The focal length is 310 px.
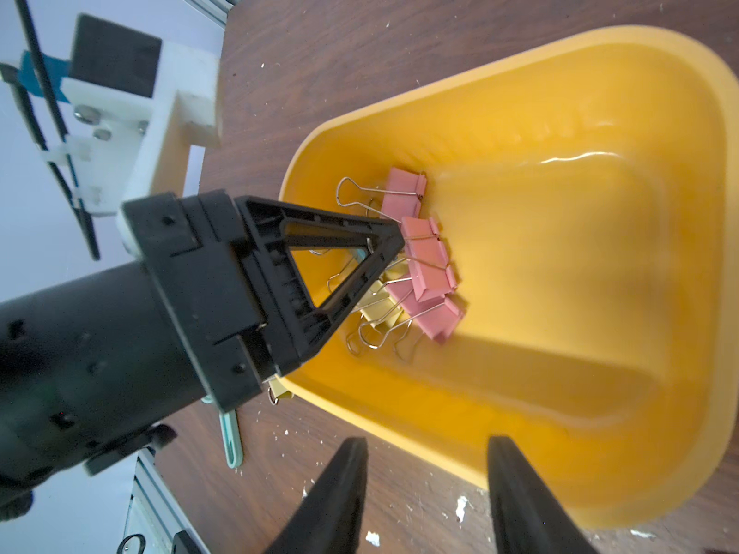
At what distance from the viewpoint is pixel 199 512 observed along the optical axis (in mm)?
418

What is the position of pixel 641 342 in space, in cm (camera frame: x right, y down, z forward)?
(12.9, 2.9, 13.1)

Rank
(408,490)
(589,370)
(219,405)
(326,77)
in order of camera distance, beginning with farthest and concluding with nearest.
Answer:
(326,77) > (408,490) > (589,370) > (219,405)

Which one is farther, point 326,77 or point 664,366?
point 326,77

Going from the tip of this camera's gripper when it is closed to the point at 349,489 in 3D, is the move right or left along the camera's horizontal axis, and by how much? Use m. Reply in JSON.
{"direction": "left", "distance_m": 0.018}

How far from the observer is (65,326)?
11.2cm

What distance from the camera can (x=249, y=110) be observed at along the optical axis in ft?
1.579

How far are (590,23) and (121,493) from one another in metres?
0.840

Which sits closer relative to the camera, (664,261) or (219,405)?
(219,405)

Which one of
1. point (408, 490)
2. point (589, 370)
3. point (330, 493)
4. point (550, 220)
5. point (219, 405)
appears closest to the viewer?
point (330, 493)

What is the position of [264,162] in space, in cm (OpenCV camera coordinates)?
(-13.1, -13.8, 42.6)

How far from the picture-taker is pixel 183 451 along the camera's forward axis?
473 millimetres

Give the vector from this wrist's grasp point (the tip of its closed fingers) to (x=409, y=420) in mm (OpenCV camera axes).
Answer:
(8, 16, 61)

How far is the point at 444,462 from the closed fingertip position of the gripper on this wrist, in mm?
39

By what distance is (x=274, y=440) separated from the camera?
12.89 inches

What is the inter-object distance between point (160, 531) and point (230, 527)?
21.0 centimetres

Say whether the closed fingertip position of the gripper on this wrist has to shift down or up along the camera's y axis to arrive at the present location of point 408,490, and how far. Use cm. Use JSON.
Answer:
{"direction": "down", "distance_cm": 8.6}

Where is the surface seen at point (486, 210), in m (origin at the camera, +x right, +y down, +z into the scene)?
(0.078, -0.041, 0.196)

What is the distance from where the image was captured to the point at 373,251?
0.551 feet

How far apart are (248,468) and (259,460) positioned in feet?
0.076

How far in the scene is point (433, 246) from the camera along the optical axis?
211 mm

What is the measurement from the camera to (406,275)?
8.35 inches

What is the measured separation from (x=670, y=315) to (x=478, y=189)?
12.2 cm

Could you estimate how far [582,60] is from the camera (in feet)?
0.370

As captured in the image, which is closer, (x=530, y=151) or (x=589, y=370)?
(x=589, y=370)

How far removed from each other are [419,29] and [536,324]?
0.253 metres

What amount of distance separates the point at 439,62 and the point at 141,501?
0.722 meters
